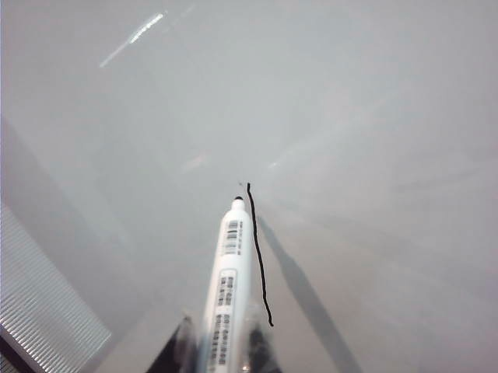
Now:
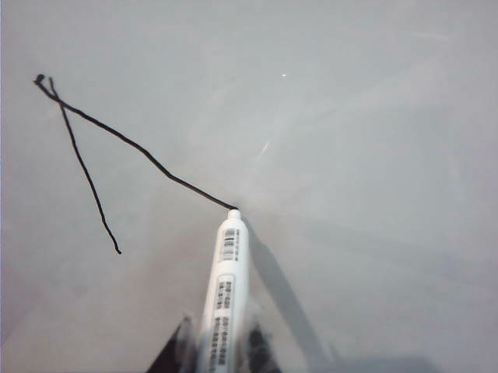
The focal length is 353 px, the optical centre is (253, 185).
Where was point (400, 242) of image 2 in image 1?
out of view
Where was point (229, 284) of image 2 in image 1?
moved
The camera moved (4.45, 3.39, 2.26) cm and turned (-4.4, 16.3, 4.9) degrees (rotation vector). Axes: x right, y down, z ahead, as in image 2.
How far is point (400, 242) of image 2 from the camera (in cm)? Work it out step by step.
Match in image 1: out of view, so can't triangulate
Depth by eye ≈ 17.9 cm
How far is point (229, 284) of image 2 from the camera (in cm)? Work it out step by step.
Match in image 1: it moved, so can't triangulate
Depth by eye ≈ 12.0 cm
